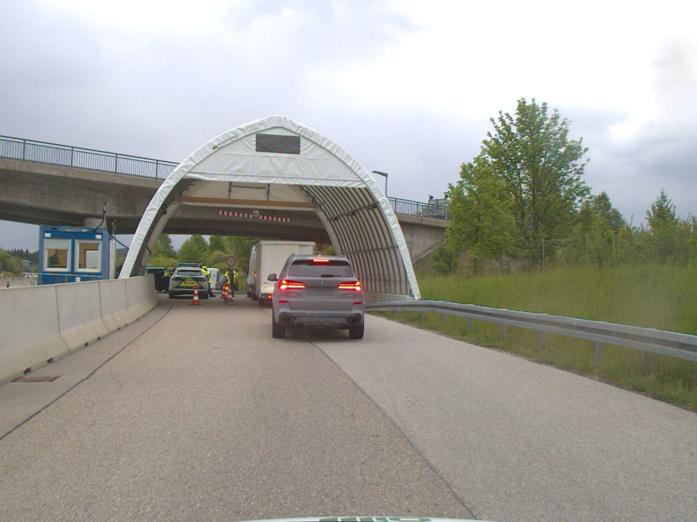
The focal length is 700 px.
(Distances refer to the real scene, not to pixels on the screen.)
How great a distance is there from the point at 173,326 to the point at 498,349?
8172mm

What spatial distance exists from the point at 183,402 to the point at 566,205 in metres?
36.7

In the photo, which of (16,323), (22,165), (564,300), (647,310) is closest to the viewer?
(16,323)

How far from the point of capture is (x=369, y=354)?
12.2m

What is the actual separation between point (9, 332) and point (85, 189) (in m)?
33.5

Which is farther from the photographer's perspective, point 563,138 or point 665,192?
point 665,192

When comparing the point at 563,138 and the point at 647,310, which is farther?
the point at 563,138

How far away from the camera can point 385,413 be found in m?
7.28

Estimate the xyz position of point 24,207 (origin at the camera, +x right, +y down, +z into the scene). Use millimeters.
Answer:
(-20172, -3168, 43407)

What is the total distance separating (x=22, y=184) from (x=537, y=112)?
30.2 metres

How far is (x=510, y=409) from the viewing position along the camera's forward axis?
24.9 ft

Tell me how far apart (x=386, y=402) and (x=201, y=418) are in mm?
2096

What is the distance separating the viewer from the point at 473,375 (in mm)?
9891

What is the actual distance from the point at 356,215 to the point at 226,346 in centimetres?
1853

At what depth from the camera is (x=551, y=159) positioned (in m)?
41.6

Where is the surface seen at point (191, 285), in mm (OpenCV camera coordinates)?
(-7601, 1117, 34053)

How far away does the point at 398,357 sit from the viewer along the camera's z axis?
11831 mm

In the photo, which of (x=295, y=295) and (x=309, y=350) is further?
(x=295, y=295)

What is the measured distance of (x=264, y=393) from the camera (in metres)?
8.30

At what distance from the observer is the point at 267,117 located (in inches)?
989

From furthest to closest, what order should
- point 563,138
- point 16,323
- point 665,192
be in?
point 665,192
point 563,138
point 16,323

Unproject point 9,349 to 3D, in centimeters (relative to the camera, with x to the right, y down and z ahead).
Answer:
(-456, 113, 941)

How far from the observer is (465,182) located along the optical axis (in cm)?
3689
